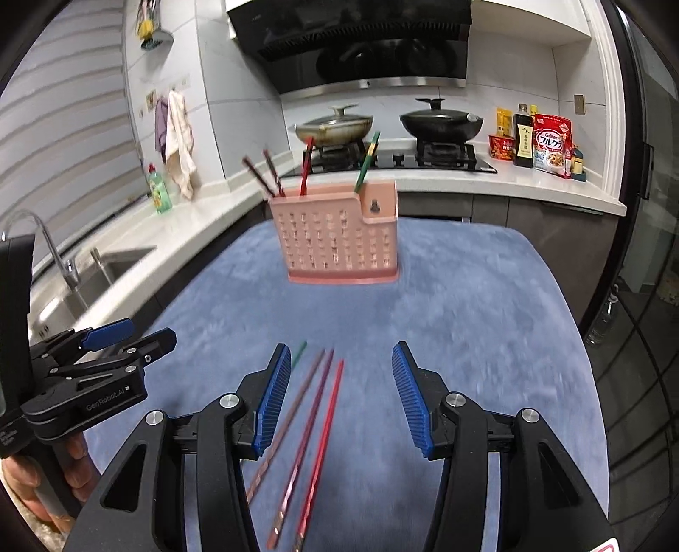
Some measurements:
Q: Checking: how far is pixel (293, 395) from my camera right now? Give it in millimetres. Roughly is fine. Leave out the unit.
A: 266
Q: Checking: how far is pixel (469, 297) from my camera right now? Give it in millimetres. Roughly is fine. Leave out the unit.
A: 354
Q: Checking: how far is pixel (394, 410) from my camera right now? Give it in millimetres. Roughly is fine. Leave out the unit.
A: 240
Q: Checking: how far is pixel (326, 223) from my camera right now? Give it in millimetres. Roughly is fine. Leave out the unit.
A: 362
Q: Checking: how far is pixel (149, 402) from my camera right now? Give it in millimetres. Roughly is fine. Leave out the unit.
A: 259
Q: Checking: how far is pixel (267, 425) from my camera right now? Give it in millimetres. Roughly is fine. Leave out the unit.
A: 75
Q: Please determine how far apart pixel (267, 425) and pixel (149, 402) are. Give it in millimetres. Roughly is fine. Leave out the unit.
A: 320
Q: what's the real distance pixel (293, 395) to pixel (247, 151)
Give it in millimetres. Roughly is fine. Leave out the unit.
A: 992
